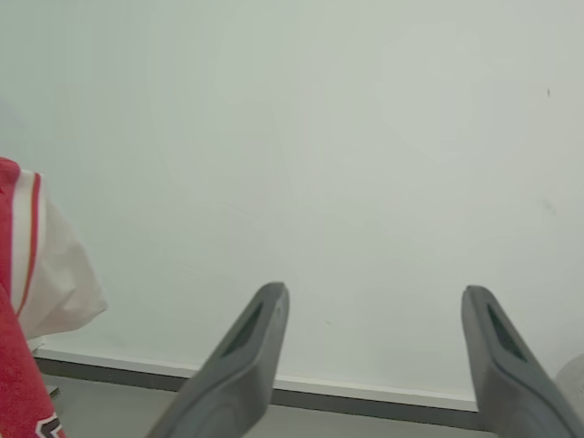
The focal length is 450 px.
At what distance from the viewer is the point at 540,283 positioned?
2.103 ft

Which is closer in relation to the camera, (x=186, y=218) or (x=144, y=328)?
(x=186, y=218)

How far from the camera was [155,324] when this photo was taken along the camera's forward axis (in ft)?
3.07

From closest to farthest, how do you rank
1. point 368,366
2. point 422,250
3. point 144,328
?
point 422,250
point 368,366
point 144,328

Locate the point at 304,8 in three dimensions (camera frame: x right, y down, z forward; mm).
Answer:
(20, -300, 677)

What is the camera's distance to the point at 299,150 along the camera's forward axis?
2.406ft

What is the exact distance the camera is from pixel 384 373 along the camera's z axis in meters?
0.78

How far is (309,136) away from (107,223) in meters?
0.43

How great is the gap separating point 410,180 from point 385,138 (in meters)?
0.07

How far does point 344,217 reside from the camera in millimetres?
734

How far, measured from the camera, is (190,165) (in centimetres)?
81.0

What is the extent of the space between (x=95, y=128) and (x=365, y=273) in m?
0.53

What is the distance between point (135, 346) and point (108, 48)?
560 mm

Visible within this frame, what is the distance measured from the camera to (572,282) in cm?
62.2

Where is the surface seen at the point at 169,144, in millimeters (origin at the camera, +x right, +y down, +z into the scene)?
(-200, -122, 814)

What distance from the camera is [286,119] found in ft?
2.39

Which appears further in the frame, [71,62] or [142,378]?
[142,378]

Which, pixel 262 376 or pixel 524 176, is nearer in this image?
pixel 262 376

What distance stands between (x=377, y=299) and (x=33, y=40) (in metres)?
0.72

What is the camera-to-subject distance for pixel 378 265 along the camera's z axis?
73.4 cm

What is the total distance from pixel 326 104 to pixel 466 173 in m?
0.24

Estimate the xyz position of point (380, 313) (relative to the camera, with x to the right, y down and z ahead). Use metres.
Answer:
(0.152, 0.165, 0.756)

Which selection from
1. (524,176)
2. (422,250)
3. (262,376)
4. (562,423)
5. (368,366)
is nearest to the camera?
(562,423)
